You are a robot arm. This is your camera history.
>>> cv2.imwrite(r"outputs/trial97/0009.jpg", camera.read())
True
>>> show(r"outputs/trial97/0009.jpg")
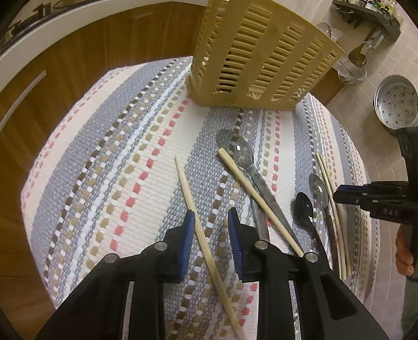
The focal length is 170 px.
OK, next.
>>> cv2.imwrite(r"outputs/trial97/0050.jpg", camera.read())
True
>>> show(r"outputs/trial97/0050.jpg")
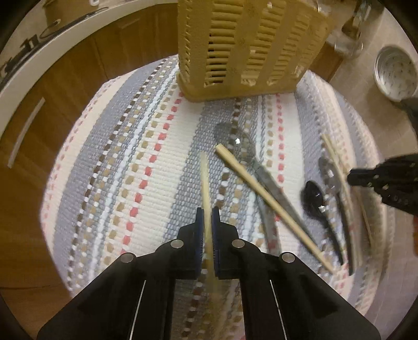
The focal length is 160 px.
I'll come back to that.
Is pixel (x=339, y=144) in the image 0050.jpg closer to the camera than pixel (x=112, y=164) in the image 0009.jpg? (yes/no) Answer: no
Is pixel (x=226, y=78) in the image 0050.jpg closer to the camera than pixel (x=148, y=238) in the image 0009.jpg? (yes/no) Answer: no
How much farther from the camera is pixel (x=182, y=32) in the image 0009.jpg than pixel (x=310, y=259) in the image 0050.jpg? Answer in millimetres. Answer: 489 mm
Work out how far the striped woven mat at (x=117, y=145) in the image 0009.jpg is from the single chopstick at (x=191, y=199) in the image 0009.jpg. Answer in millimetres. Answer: 90 mm
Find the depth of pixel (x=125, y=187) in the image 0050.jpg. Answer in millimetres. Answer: 134 mm
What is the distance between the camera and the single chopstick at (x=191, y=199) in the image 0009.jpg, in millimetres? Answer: 141 mm
